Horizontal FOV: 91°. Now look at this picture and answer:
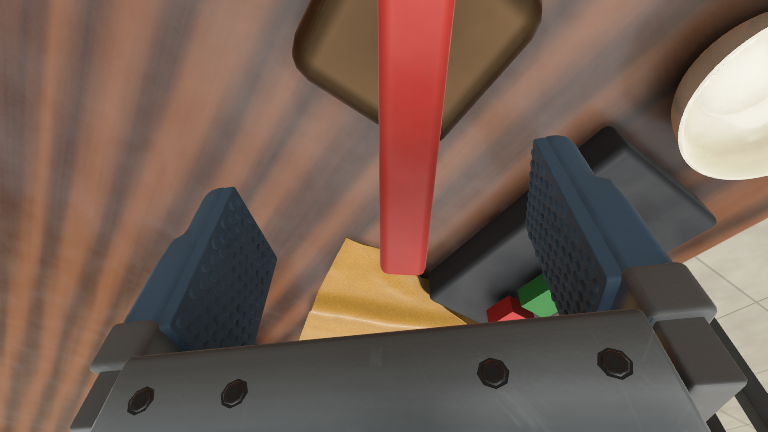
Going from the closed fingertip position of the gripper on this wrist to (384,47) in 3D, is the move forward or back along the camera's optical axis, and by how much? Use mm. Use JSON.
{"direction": "back", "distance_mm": 28}

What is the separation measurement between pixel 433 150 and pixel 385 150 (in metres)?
0.016

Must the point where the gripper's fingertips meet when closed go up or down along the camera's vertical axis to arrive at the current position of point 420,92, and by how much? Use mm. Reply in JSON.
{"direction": "up", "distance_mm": 33}

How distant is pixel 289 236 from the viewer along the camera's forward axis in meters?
0.386

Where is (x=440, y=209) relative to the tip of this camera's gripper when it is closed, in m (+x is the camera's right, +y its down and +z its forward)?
(0.051, -0.003, 0.220)

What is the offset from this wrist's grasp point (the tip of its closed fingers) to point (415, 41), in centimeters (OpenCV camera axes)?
(0.7, -4.3, -3.0)

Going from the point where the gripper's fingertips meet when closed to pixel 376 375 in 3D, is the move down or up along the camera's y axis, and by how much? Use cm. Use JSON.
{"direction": "down", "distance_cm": 2.9}

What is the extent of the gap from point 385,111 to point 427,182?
30 mm

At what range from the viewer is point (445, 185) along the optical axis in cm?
33.3

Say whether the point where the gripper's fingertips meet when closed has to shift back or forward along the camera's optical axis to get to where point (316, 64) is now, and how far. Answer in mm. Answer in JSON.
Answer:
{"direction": "forward", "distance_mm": 96}

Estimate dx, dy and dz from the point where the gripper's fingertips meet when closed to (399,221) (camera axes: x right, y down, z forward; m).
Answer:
(0.005, 0.005, 0.012)

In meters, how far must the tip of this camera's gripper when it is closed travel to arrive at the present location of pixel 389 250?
0.029

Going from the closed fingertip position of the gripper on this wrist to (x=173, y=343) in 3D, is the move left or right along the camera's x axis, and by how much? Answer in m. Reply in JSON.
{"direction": "left", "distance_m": 0.052}

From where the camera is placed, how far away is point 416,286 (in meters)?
0.425

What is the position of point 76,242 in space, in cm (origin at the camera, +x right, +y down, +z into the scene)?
(-33.5, 2.9, 41.3)

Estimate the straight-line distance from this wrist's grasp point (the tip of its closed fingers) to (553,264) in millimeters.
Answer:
55

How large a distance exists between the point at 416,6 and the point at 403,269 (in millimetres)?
100

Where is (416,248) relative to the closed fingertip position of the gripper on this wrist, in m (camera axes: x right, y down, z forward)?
(0.012, 0.016, 0.021)

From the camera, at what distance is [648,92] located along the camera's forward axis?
10.58 inches

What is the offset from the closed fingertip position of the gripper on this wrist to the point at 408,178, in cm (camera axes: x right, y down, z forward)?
(0.7, -1.0, -0.1)
